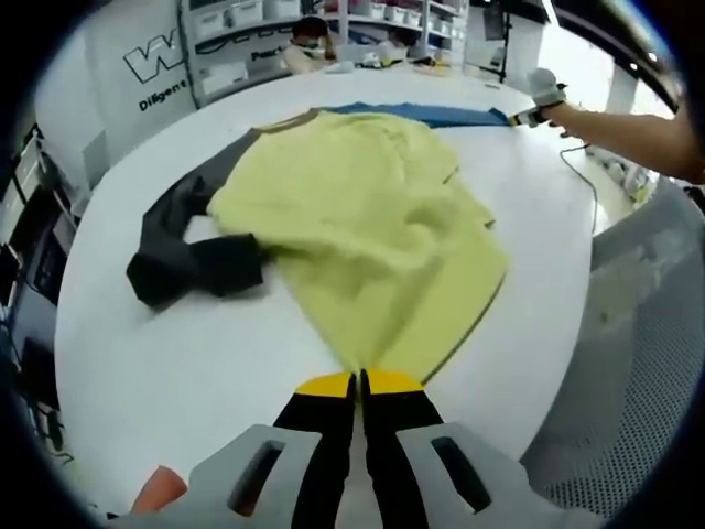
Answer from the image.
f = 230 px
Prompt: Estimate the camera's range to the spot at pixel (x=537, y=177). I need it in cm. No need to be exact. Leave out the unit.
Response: 25

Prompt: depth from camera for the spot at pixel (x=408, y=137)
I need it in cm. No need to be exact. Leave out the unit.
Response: 28

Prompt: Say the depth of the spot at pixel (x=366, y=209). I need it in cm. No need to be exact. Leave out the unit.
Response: 19

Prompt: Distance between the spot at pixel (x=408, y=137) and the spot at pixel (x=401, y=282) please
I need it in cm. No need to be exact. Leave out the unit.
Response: 23

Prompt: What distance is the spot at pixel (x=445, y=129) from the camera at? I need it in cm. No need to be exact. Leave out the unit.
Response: 32

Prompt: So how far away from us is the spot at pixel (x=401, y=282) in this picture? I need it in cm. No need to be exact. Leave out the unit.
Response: 14

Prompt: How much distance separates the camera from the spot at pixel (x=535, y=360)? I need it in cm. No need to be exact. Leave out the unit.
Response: 12

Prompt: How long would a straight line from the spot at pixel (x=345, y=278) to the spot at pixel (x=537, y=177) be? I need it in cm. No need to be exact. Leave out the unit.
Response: 32

